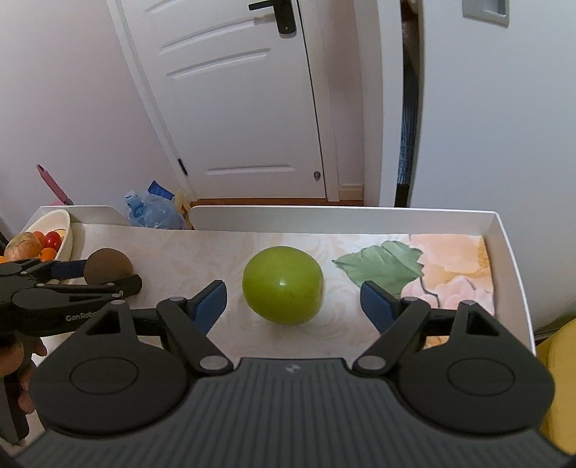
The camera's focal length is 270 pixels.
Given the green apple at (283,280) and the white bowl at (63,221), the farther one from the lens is the white bowl.
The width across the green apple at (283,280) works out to 5.0cm.
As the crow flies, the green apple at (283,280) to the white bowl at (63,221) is 36.5cm.
